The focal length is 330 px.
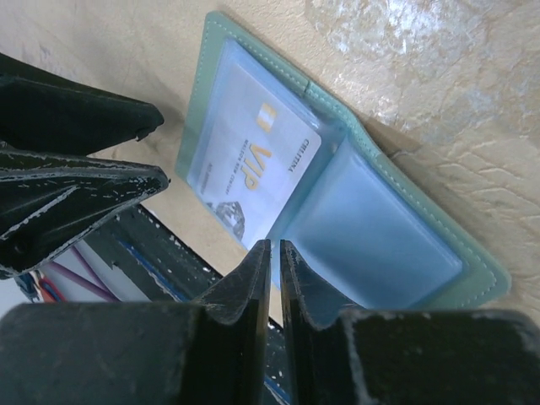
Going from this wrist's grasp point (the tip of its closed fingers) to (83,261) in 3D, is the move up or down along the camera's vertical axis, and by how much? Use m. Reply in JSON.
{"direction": "down", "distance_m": 0.051}

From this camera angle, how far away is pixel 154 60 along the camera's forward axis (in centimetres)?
19.0

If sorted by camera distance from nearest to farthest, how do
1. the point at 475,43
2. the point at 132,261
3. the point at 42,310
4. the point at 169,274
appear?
1. the point at 42,310
2. the point at 475,43
3. the point at 169,274
4. the point at 132,261

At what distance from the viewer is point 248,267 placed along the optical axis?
0.357 feet

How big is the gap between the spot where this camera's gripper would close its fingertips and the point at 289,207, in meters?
0.020

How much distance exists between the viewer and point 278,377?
0.246 metres

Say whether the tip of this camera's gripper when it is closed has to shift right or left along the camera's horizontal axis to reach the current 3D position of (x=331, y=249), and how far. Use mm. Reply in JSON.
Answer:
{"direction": "right", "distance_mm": 25}

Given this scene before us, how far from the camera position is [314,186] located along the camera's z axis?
140mm

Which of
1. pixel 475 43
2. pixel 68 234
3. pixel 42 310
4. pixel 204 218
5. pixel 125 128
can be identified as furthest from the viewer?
pixel 204 218

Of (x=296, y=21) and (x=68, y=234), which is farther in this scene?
(x=68, y=234)

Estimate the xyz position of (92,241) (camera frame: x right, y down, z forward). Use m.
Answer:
(-0.209, 0.039, 0.373)

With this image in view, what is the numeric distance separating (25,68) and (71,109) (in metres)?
0.023

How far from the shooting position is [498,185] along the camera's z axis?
109mm

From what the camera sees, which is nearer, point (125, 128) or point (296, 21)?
point (296, 21)

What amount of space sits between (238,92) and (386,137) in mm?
66

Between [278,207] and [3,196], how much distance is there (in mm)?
113

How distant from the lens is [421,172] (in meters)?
0.123

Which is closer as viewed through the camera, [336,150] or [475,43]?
[475,43]

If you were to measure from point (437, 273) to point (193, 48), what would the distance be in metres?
0.152

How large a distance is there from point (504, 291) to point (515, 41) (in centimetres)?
7.2

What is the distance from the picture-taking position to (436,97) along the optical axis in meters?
0.110

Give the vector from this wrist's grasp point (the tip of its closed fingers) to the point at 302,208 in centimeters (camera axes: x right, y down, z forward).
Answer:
(1.3, -1.7, 0.0)

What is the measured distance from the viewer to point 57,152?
0.578 feet

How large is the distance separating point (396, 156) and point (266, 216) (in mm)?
69

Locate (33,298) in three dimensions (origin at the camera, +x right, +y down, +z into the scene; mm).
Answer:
(-503, 187, 678)

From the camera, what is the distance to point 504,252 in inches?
4.59

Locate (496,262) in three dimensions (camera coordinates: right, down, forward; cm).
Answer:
(6.6, 1.7, 9.9)
